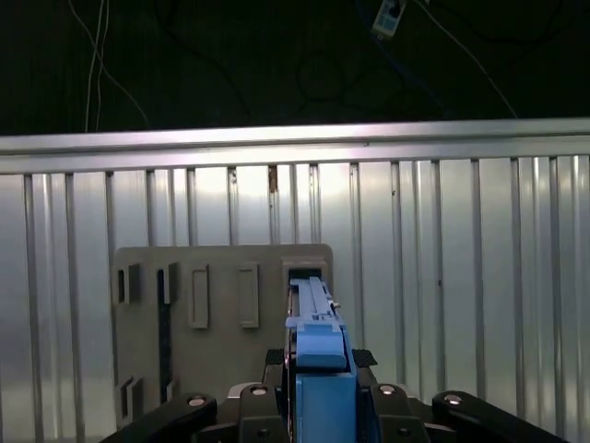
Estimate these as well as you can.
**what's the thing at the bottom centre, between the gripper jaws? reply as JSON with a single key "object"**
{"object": "light blue elongated part"}

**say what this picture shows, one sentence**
A robot gripper with a light blue part at a slotted grey plate, against a ribbed metal surface with a dark area and cables beyond.

**The point at pixel (x=318, y=369) is how far from the spot at pixel (x=343, y=217) (cm)?**
23.8 cm

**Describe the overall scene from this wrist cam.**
A dark gripper at the bottom edge is at a light blue part, whose far end meets a slot in a flat grey plate. The plate has several raised rectangular features and sits against a ribbed, silvery metal surface. Beyond the metal edge it's mostly dark, with a few loose cables visible.

